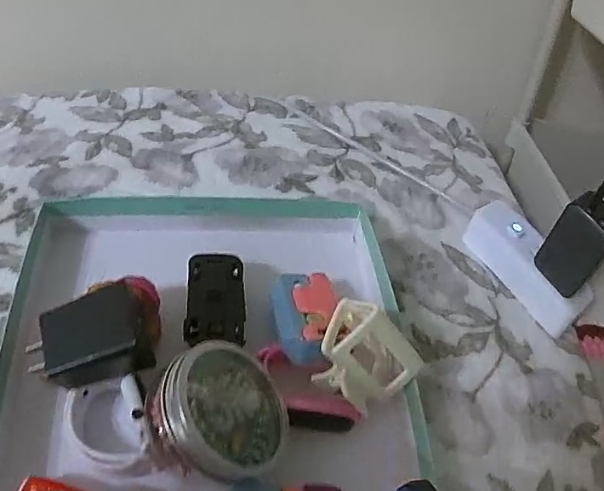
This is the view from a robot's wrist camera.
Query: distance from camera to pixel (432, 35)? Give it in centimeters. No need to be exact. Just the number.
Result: 53
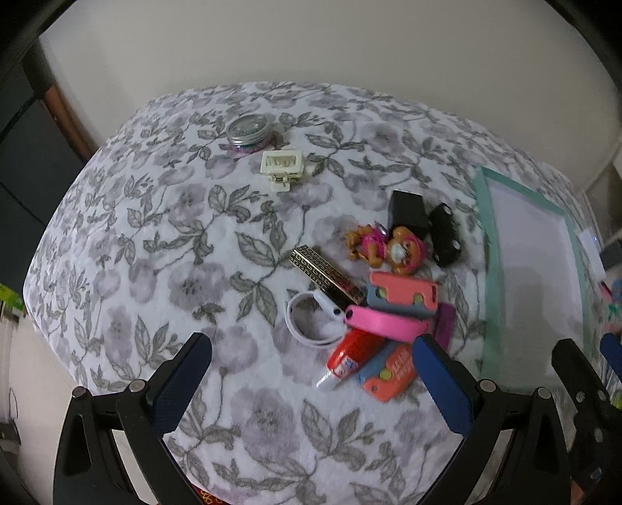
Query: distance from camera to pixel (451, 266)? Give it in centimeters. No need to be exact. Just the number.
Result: 23
